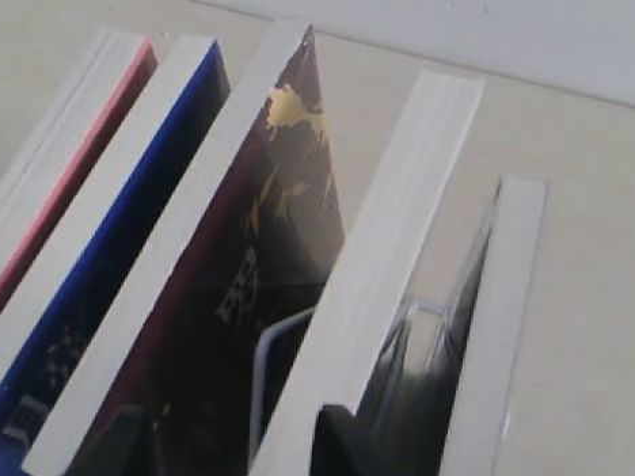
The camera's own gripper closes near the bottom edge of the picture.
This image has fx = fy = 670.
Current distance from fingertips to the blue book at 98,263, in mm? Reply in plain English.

The straight-line distance between the gripper tips and the blue book at 98,263 is 84 mm.

